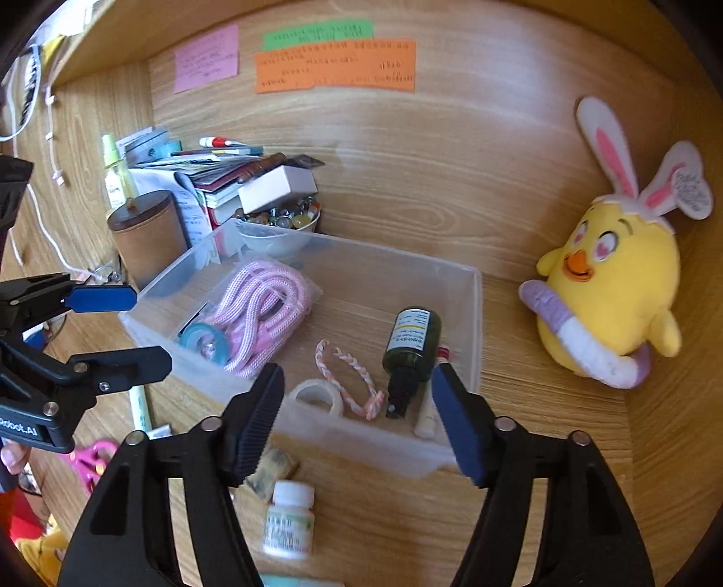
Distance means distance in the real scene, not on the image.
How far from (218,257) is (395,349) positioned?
20.3 cm

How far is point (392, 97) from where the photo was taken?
24.5 centimetres

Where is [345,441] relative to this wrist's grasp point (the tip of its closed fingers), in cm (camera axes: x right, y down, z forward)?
(-0.7, 4.4, 1.5)

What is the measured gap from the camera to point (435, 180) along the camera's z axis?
0.958ft

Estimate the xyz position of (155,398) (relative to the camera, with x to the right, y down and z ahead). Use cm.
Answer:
(-18.2, 9.0, 19.4)

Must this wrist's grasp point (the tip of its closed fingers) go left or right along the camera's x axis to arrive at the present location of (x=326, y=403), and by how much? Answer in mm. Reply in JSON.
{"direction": "left", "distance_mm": 22}

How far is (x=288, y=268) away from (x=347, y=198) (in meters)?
0.151

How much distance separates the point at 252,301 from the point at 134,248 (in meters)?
0.174

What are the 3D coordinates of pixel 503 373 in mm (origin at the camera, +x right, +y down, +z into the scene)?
(136, 68, 227)

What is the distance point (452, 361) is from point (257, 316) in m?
0.168

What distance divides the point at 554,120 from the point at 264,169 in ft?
1.073

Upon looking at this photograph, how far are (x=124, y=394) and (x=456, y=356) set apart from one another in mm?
316

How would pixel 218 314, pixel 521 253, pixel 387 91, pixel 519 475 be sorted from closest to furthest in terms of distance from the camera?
pixel 519 475 → pixel 218 314 → pixel 387 91 → pixel 521 253

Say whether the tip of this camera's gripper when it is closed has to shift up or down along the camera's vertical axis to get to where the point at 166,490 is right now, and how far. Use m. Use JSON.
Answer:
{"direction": "down", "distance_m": 0.021}

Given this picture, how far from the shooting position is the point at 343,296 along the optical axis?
0.289 m

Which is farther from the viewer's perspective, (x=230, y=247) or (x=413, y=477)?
(x=230, y=247)

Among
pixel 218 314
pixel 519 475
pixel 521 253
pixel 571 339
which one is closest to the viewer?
pixel 519 475

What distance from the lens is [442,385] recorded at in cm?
10.2

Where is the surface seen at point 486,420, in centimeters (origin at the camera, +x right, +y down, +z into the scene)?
(4.1, 3.8, 7.5)

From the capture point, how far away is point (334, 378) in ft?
0.726

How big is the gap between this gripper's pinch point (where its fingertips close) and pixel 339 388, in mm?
71

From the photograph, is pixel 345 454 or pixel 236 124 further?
pixel 236 124

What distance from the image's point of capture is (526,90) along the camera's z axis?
0.606 feet

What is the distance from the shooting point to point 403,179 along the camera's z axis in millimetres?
305

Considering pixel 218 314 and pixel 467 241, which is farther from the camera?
pixel 467 241

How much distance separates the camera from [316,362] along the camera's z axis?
8.84 inches

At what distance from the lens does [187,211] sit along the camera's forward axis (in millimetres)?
297
